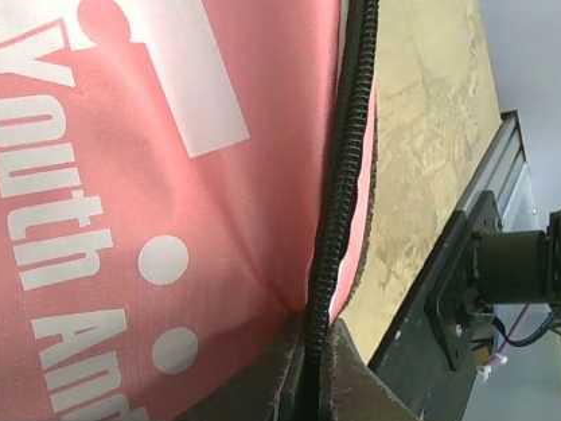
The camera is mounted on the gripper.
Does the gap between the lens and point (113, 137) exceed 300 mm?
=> nope
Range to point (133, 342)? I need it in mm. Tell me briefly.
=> Seen from the camera, point (133, 342) lies at a depth of 126 mm.
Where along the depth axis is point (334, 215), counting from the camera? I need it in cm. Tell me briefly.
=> Along the camera's viewing axis, point (334, 215) is 11.4 cm out.
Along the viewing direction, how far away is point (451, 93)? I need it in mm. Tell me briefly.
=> Point (451, 93) has a depth from the camera of 475 mm.
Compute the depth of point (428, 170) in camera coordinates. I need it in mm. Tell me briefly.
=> Point (428, 170) appears at a camera distance of 412 mm.
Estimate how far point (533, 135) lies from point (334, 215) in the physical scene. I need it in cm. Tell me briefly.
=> The vector from point (334, 215) to point (533, 135) has a length of 63.0 cm.
